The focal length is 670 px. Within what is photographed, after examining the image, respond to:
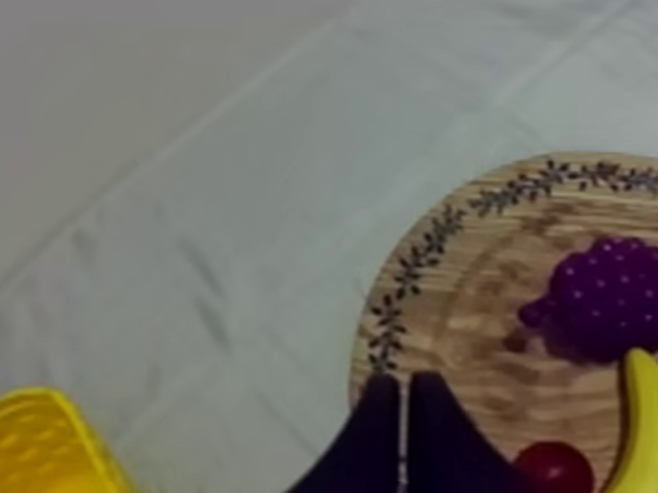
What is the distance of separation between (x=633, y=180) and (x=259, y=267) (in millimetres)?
292

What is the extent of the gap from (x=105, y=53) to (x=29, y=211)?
15.9 centimetres

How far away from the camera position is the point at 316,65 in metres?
0.615

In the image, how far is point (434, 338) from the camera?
441 mm

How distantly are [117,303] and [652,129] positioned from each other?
0.461 m

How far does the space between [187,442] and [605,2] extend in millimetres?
540

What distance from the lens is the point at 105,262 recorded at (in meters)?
0.557

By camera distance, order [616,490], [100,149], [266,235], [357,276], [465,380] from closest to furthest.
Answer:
1. [616,490]
2. [465,380]
3. [357,276]
4. [266,235]
5. [100,149]

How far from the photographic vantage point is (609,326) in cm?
37.4

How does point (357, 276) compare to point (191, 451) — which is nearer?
point (191, 451)

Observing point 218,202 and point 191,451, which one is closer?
point 191,451

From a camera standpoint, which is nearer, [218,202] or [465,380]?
[465,380]

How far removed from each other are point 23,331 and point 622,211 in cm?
50.6

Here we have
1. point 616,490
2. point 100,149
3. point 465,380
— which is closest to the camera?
point 616,490

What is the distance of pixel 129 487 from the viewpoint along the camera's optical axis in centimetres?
35.0

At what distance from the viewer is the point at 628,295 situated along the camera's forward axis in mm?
371

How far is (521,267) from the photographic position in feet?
1.489

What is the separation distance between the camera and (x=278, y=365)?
0.467 meters

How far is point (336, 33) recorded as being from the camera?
631 millimetres

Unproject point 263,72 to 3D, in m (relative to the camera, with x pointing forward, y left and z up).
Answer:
(0.628, 0.065, 0.169)

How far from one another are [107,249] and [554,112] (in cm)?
40.1

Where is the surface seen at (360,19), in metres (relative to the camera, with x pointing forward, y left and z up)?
(0.635, -0.029, 0.227)

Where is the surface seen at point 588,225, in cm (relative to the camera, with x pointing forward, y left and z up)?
(45.4, -18.7, 1.6)
